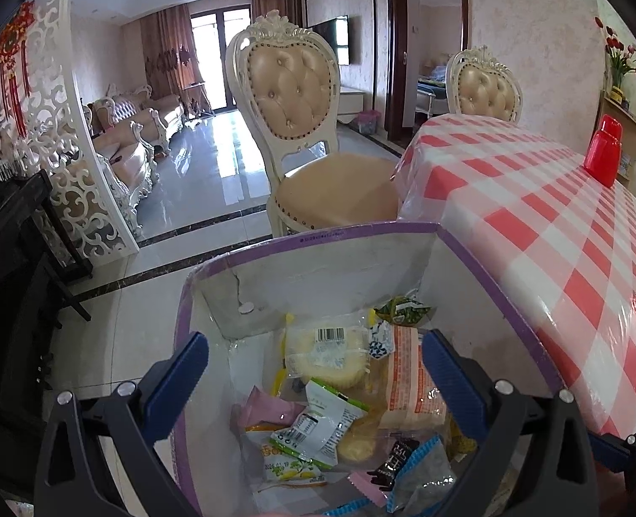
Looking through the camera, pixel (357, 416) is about 7.1 inches away.
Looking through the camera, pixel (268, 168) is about 33.8 inches away.
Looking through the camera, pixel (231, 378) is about 9.3 inches away.
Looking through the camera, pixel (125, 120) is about 68.8 inches away.
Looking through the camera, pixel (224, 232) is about 56.9 inches away.
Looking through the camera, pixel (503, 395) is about 2.1 inches away.
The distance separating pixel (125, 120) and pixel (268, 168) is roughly 86.3 inches.
